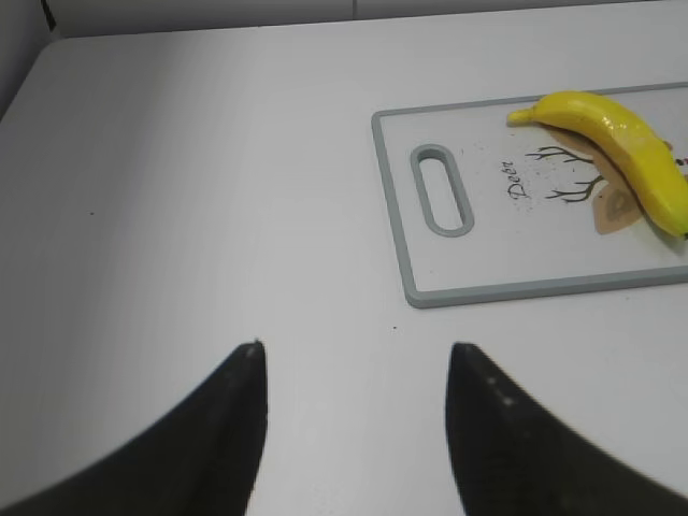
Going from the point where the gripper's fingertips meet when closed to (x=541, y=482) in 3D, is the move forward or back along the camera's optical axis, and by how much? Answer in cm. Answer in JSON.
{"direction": "back", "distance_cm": 5.1}

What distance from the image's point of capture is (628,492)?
66 mm

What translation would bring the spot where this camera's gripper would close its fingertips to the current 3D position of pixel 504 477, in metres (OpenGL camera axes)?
(0.022, -0.004, 0.037)

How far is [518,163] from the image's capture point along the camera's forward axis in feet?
1.538

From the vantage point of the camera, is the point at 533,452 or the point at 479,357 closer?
the point at 533,452

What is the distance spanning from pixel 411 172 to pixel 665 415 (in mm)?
260

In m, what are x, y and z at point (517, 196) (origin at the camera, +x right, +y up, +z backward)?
(0.143, 0.039, -0.444)

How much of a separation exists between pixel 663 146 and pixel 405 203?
0.211m

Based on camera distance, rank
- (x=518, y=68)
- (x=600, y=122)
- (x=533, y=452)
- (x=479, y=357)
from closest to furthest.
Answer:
(x=533, y=452) → (x=479, y=357) → (x=600, y=122) → (x=518, y=68)

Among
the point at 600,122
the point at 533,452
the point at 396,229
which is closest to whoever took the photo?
the point at 533,452

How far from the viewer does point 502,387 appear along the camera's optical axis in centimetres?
9.6

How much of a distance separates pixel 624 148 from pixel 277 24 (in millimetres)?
444

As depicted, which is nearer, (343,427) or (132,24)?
(343,427)

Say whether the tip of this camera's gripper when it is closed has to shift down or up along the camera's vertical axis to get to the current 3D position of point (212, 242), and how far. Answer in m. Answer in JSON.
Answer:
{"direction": "up", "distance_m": 0.033}

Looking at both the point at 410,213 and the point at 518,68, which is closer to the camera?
the point at 410,213

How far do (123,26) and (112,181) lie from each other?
0.297 metres

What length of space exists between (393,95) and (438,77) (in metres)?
0.056

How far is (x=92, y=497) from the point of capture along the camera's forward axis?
63 mm

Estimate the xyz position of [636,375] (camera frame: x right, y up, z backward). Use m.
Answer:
(0.188, -0.086, -0.346)

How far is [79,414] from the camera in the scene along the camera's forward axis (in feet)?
1.126

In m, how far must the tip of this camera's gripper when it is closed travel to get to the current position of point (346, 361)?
0.245

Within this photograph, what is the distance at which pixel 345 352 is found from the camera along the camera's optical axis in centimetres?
36.5

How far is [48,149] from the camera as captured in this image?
0.514 m

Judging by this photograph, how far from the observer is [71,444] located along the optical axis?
33.1 centimetres

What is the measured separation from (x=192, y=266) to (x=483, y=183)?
9.91 inches

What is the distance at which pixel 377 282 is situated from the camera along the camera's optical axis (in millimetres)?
401

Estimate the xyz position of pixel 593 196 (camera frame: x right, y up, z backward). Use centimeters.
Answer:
(20.5, 3.9, -44.1)
